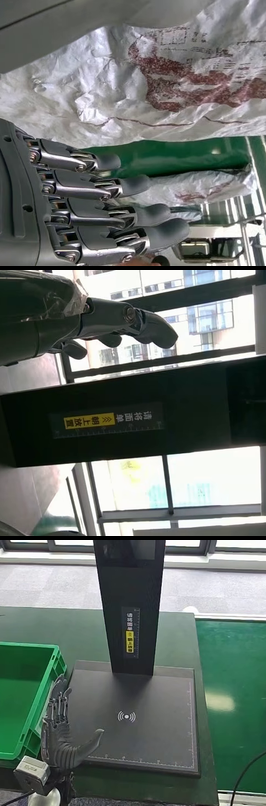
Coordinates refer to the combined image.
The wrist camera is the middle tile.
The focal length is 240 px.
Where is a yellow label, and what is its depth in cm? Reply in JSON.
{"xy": [113, 422], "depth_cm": 37.9}
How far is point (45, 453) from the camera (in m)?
0.404
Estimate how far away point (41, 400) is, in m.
0.391
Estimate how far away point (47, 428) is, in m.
0.396
